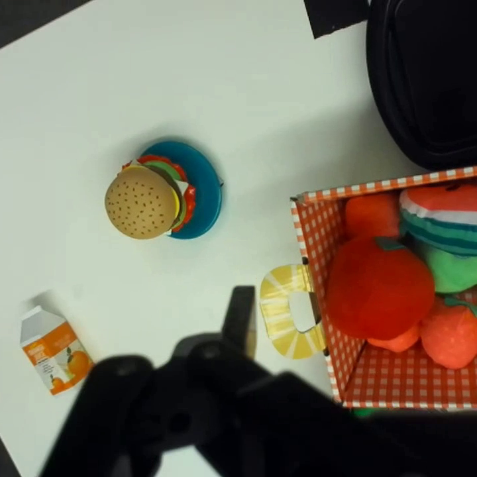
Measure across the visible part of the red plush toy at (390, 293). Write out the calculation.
True span ≈ 7.9 cm
Endpoints: (329, 272), (432, 308)
Span in pixels = sqrt((432 - 329)^2 + (308 - 272)^2) = 109 px
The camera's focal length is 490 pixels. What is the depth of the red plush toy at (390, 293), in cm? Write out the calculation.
Distance = focal length * true span / span in pixels = 490 * 7.9 / 109 = 35.5 cm
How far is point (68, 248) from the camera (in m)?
0.556
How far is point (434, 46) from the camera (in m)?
0.385
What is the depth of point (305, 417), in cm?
8.6
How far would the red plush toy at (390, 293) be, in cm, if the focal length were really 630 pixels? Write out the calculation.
Distance = focal length * true span / span in pixels = 630 * 7.9 / 109 = 45.7 cm
